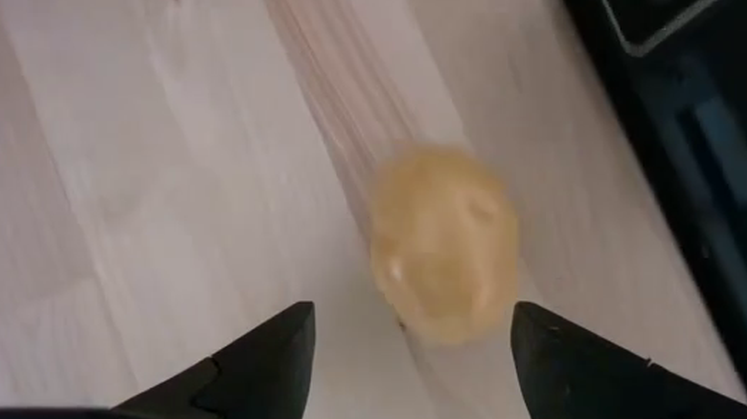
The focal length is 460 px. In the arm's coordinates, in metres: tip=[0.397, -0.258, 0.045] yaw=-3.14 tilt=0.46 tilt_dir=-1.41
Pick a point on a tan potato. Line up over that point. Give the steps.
Tan potato: pixel (444, 242)
Going straight down, the gripper lands at: (415, 321)
Gap right in the picture: about 0.008 m
Gap up in the picture: about 0.022 m
Picture right, in the arm's axes = (cos(yaw), sin(yaw)) = (cos(-3.14), sin(-3.14)) = (-1.000, -0.002)
Picture up, in the arm's axes = (-sin(yaw), cos(yaw)) = (0.002, -1.000)
Move = gap right * picture right + gap up * picture up = 0.008 * (-1.000, -0.002) + 0.022 * (0.002, -1.000) = (-0.008, -0.022) m
Target = tip + move = (0.397, -0.258) + (-0.008, -0.022) = (0.389, -0.280) m
Distance to move = sqrt((-0.008)^2 + (-0.022)^2) = 0.023 m
Lined up before the move (within 0.02 m)? 0.023 >= 0.02, so no
